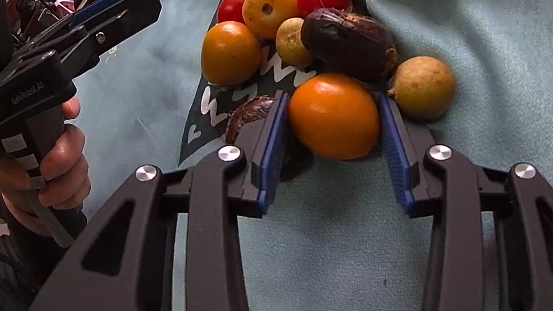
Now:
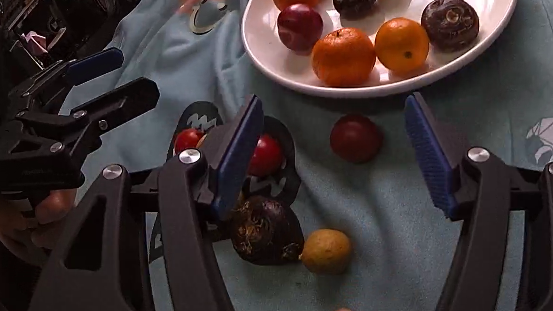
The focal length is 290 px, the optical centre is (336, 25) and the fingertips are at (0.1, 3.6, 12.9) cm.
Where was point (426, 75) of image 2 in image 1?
out of view
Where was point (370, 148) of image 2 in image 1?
out of view
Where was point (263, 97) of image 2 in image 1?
out of view
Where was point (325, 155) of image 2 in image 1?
out of view
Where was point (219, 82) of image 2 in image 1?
out of view
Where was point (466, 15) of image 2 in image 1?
out of view
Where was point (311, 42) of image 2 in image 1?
out of view
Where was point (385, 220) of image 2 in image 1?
[484, 41]
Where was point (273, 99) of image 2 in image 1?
out of view
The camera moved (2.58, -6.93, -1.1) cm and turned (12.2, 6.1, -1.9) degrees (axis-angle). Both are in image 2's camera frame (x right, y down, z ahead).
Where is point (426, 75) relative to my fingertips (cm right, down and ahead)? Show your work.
In image 1: out of view, so can't triangulate
Depth ≈ 15.8 cm
Right of the camera ≈ 5.2 cm
Down from the camera ≈ 2.9 cm
Offset = (right, down, depth) − fingertips = (5.2, 2.9, 15.8) − (0.1, 3.6, 12.9) = (5.1, -0.7, 2.9) cm
Between the fingers? no
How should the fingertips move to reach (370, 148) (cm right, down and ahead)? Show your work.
In image 1: out of view, so can't triangulate
Depth ≈ 15.9 cm
Right of the camera ≈ 2.0 cm
Down from the camera ≈ 7.2 cm
Offset = (right, down, depth) − fingertips = (2.0, 7.2, 15.9) − (0.1, 3.6, 12.9) = (1.9, 3.6, 3.0) cm
Between the fingers? no
